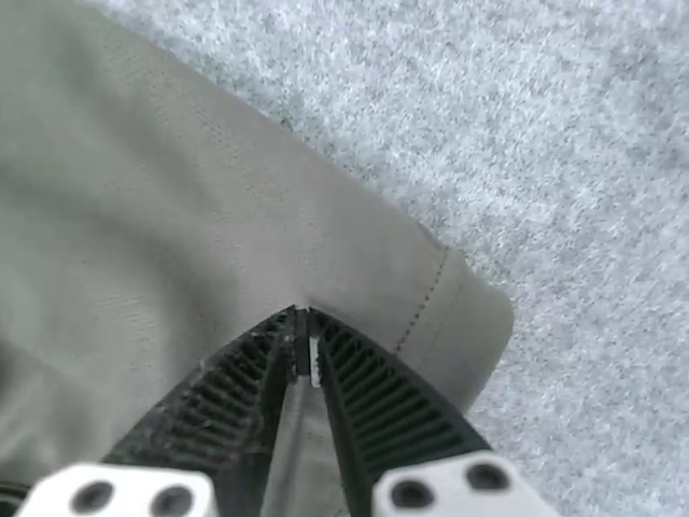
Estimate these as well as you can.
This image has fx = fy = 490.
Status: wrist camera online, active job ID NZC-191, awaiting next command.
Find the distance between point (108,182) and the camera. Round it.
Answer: 13 centimeters
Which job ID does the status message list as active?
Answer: The active job ID is NZC-191.
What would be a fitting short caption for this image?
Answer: Robot gripper over folded fabric
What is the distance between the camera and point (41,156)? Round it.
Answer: 13 centimeters
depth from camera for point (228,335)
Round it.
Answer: 15 centimeters
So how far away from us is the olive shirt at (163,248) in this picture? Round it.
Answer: 14 centimeters
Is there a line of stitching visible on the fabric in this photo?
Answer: Yes, near its edge.
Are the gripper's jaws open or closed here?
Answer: The gripper is closed, with its fingertips together.
